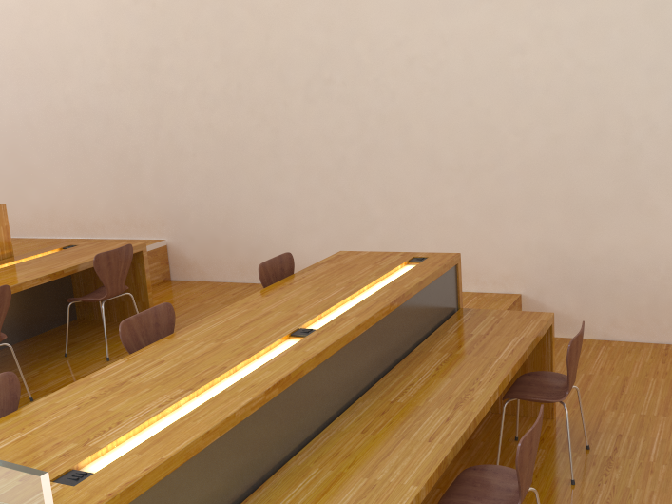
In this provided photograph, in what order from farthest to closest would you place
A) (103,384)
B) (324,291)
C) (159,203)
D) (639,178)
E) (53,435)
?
(159,203), (639,178), (324,291), (103,384), (53,435)

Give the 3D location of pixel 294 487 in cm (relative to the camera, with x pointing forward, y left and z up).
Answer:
(283, 14, -80)

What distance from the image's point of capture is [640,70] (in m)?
5.61

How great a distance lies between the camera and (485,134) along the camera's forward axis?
611cm

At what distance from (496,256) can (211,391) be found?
3.70 meters

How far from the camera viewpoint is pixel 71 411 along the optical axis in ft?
9.17

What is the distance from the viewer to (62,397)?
294 cm

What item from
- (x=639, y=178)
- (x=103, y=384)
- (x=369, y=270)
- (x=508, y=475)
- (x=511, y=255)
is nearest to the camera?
(x=103, y=384)

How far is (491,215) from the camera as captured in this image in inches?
245

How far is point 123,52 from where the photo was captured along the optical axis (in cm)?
729

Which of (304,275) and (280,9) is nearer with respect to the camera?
(304,275)

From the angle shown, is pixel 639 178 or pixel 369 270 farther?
pixel 639 178

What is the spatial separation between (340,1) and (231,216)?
1989 millimetres

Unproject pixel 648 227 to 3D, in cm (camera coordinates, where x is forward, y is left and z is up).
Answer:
(578, -208, 16)

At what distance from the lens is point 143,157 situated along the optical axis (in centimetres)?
743

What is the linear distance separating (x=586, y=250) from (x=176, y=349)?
11.6 feet

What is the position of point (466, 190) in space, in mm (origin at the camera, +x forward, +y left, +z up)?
(6253, -949, 447)

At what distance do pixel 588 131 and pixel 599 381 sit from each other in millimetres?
1699

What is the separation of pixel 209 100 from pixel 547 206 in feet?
9.47

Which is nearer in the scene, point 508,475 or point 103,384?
point 103,384

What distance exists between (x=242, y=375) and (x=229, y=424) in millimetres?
449

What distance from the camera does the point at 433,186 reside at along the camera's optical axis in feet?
20.8

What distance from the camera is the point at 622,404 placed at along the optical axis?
4.89m
